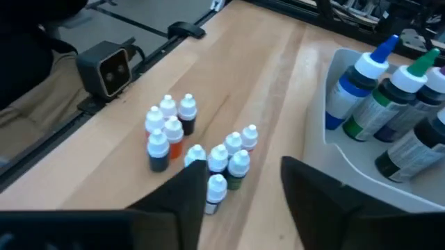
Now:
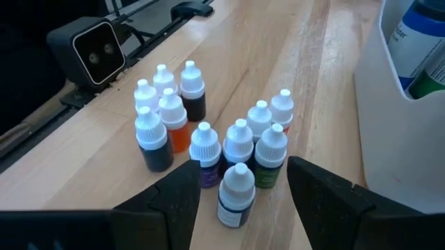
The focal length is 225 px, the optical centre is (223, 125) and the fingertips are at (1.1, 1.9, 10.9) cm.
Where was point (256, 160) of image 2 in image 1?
[229, 171]
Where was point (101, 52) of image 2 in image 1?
[115, 71]
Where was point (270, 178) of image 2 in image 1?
[236, 183]
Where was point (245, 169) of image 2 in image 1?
[221, 178]
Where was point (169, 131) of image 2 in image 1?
[170, 145]
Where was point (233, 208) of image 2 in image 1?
[211, 201]
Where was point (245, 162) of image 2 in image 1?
[221, 172]
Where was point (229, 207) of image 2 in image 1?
[209, 200]
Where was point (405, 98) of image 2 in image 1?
[323, 142]
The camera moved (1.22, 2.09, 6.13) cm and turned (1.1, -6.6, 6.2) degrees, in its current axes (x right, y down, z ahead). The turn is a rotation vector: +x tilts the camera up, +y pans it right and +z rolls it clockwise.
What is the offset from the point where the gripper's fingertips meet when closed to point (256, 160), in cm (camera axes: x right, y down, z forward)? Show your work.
In image 1: (229, 171)
Lens distortion: small
Without the rotation = (229, 171) rotated by (-1.1, 6.6, -6.2) degrees = (260, 174)
Shift in y = 174 - 160 = 14 px
Pixels from centre = 174 - 125 = 49 px
Depth = (focal length * move down - pixels from centre * move ahead) / shift = (225 * 2.09 - 49 * 6.13) / 14 = (470.25 - 300.37) / 14 = 169.88 / 14 = 12.1 cm
Right of the camera = (x - centre x) * depth / focal length = (256 - 223) * 12.1 / 225 = 1.8 cm
Down from the camera = (y - centre y) * depth / focal length = (160 - 125) * 12.1 / 225 = 1.9 cm
From the fingertips = (right, down, depth) - fingertips = (1.8, 1.9, 12.1) - (1.1, 1.9, 10.9) = (0.7, 0.0, 1.2) cm
Between the fingers? maybe
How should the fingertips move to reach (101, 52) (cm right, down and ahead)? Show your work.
In image 1: (115, 71)
Lens distortion: small
Without the rotation = (115, 71) rotated by (-1.1, 6.6, -6.2) degrees = (141, 88)
Shift in x = 141 - 101 = 40 px
Pixels from centre = 141 - 223 = -82 px
Depth = (focal length * move right - pixels from centre * move ahead) / shift = (225 * 1.22 - (-82) * 6.13) / 40 = (274.5 - (-502.66)) / 40 = 777.16 / 40 = 19.4 cm
Right of the camera ~ -10.7 cm
Down from the camera ~ -6.4 cm
From the fingertips = (right, down, depth) - fingertips = (-10.7, -6.4, 19.4) - (1.1, 1.9, 10.9) = (-11.8, -8.3, 8.5) cm
Between the fingers? no
